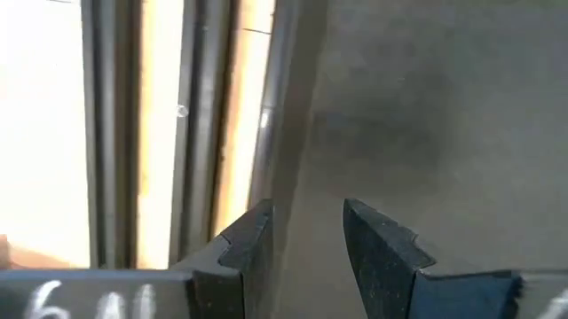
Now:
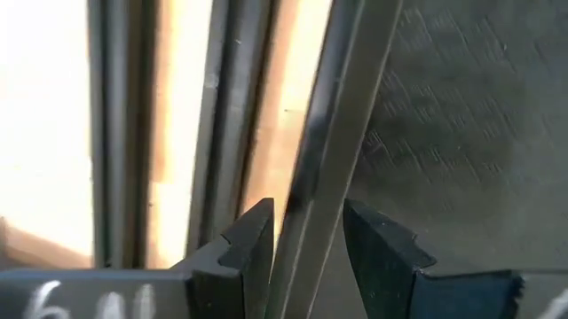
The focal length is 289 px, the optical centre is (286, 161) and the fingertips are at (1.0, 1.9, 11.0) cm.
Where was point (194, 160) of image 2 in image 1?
[173, 173]
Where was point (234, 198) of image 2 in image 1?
[207, 209]
